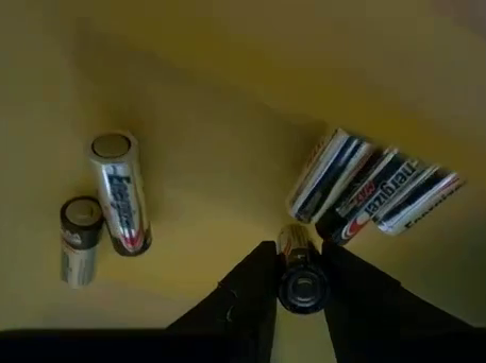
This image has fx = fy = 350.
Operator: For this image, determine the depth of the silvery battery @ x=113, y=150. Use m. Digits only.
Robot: 0.098
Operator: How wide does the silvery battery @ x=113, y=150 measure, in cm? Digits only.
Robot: 1.3
